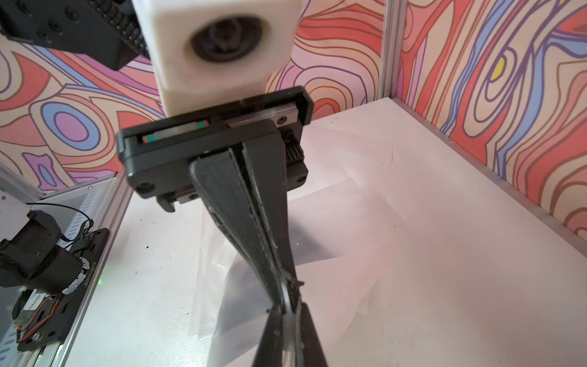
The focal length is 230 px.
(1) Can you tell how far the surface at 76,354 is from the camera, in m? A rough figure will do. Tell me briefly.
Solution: It's about 0.32 m away.
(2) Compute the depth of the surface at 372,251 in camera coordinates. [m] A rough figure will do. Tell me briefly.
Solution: I'd say 0.33 m.
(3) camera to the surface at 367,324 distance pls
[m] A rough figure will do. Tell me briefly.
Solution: I'd say 0.27 m.
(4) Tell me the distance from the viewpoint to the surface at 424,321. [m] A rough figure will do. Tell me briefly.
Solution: The surface at 424,321 sits about 0.27 m away.
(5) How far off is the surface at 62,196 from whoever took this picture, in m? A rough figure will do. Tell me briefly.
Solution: Roughly 0.59 m.
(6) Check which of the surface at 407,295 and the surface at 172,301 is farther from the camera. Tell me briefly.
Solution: The surface at 172,301 is further.
